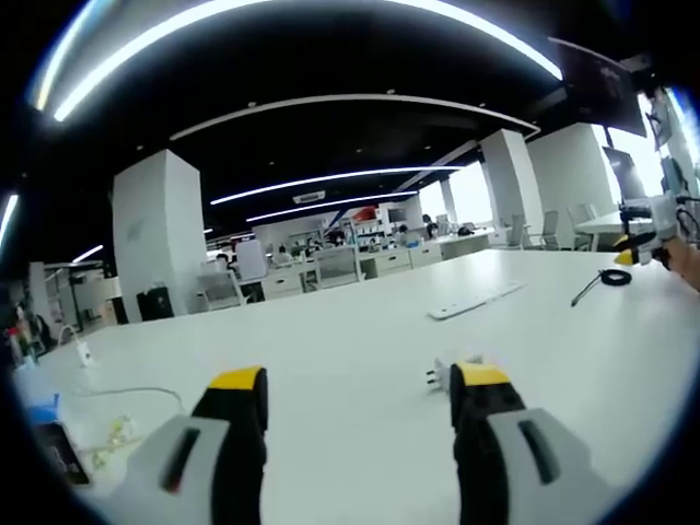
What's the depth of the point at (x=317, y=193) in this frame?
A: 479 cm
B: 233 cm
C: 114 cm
A: 479 cm

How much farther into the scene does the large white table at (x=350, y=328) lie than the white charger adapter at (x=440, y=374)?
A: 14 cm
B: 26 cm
B: 26 cm

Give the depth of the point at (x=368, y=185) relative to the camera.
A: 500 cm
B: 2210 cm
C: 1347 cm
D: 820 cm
A: 500 cm

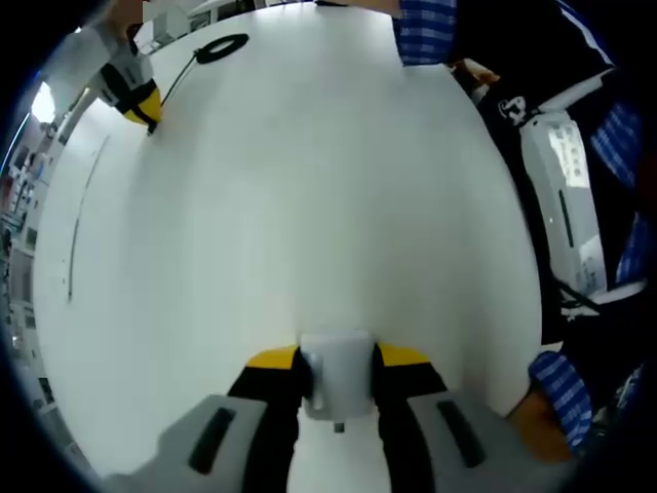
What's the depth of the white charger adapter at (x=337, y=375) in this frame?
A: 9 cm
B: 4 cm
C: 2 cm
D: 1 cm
A: 9 cm

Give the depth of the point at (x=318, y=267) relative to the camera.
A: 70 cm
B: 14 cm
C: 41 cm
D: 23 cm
B: 14 cm

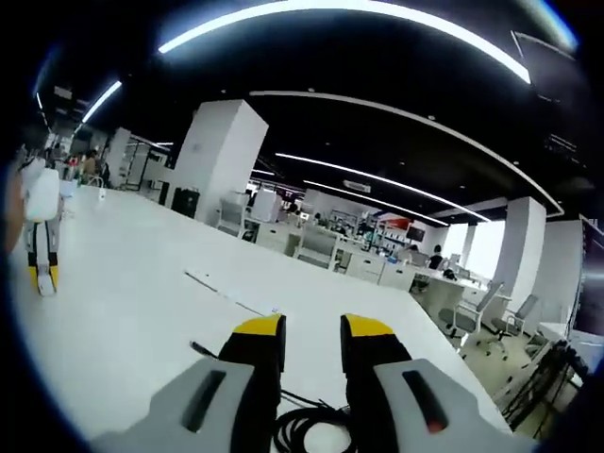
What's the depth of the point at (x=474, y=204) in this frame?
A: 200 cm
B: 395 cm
B: 395 cm

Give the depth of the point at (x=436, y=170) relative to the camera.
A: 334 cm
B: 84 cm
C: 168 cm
A: 334 cm

